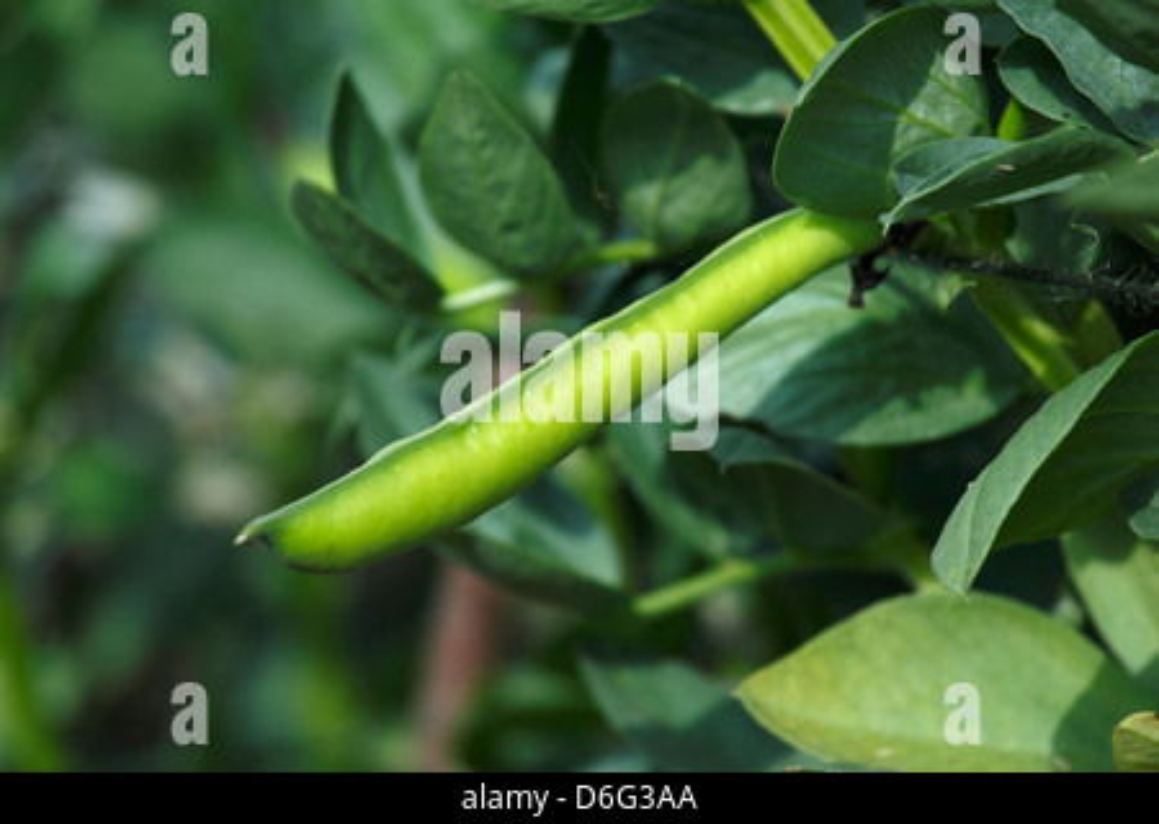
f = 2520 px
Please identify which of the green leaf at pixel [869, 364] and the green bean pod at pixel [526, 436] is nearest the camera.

The green bean pod.

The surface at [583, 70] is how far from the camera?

64.3 centimetres.

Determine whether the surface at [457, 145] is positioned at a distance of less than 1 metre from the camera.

Yes.

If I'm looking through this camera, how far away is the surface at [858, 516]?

64.0 centimetres.

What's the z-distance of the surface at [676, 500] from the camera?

69.9 centimetres.

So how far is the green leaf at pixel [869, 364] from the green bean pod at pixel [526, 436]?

13.8 centimetres.

